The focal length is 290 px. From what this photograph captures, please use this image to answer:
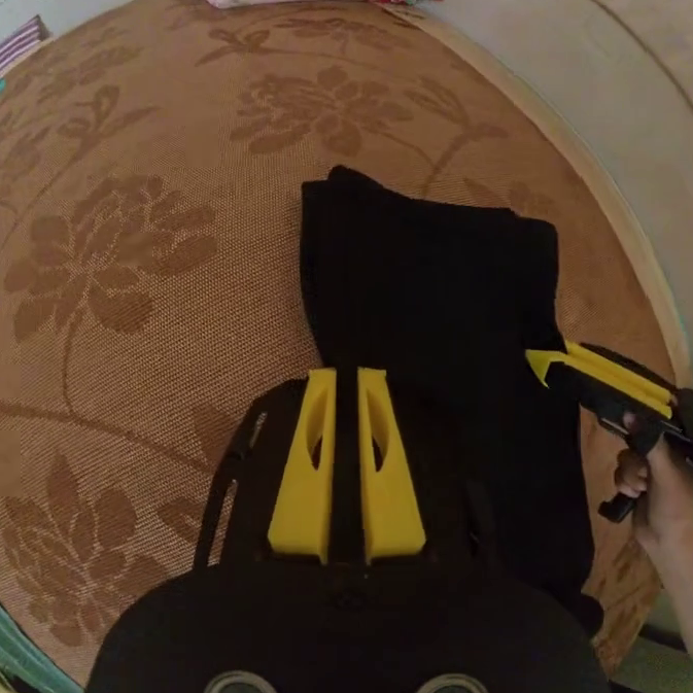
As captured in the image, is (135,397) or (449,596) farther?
(135,397)

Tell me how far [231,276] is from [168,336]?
55 mm

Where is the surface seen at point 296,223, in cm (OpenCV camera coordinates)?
(-3.6, -8.7, 19.6)

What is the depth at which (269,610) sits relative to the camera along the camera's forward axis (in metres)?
0.039

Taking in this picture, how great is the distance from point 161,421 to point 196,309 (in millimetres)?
72

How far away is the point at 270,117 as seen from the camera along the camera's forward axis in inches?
9.26

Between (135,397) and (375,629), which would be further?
(135,397)

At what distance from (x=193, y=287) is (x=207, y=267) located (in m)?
0.017

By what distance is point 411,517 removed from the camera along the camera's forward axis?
0.064 m

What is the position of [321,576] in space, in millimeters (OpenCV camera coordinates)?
(-5, 45, 47)

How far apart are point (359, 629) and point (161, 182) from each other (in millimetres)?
281

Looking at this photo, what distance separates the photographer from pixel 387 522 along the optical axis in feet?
0.209

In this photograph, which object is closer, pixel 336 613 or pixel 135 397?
pixel 336 613

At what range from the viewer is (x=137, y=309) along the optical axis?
162 mm

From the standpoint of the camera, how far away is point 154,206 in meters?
0.183

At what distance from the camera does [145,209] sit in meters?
0.180

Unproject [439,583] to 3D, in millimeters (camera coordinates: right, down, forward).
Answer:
(18, 47, 44)

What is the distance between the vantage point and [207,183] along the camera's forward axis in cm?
19.5

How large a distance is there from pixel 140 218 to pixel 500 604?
0.277 metres

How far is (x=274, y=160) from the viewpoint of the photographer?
0.704 ft
